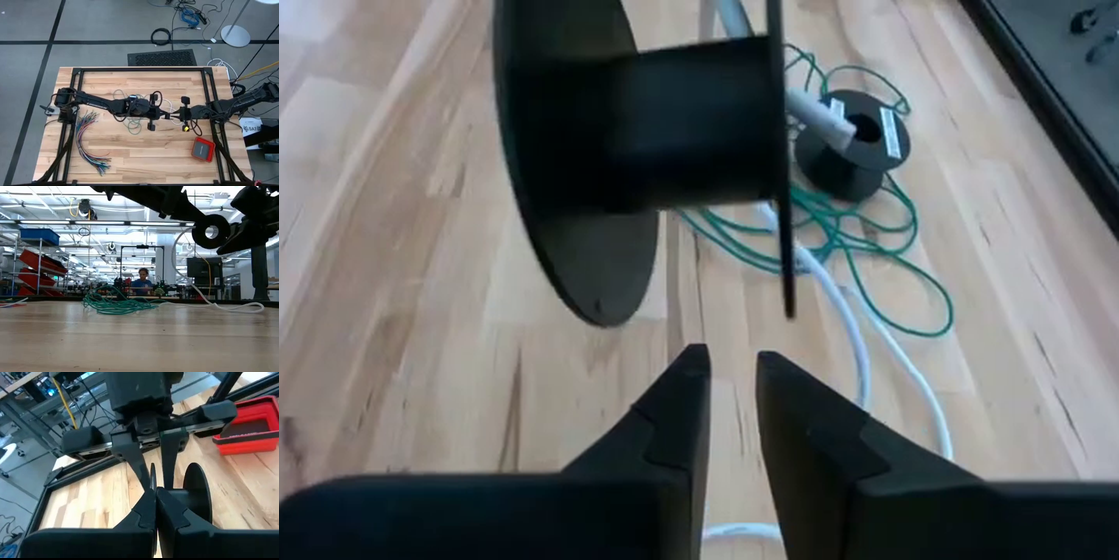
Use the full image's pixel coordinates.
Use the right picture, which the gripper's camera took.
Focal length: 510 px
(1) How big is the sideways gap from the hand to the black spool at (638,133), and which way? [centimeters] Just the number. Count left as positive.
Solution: 1.8
